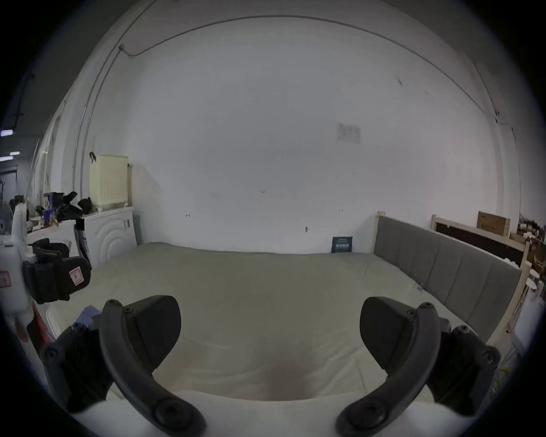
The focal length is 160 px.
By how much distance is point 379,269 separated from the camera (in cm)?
82.2

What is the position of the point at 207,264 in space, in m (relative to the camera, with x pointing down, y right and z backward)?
(0.289, -0.416, -0.951)

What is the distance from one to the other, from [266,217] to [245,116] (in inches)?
32.36

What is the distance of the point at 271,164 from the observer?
1.150 metres

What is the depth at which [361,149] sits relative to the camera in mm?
1090

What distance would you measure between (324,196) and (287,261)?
547 mm

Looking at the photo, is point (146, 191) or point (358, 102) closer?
point (358, 102)

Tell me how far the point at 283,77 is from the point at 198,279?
160.9 cm

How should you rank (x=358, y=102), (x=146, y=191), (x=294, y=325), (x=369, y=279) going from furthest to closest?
1. (x=146, y=191)
2. (x=358, y=102)
3. (x=369, y=279)
4. (x=294, y=325)

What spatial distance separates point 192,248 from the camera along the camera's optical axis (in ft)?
3.987

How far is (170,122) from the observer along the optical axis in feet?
3.643

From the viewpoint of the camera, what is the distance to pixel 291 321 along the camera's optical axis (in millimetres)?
510

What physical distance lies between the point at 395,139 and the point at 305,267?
1339 mm

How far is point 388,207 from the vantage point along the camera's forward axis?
115.2 cm

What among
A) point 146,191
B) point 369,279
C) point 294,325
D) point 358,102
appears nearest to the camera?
point 294,325

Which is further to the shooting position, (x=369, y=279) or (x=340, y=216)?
(x=340, y=216)

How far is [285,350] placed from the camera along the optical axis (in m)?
0.383

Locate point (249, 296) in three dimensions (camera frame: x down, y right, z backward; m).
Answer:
(0.344, -0.103, -0.658)

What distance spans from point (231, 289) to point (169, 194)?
40.72 inches

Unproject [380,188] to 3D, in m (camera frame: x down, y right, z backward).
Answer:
(-0.254, 0.888, -1.132)

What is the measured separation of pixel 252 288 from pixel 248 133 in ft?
3.487

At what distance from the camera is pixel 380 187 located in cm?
113.0

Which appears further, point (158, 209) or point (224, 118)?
point (158, 209)
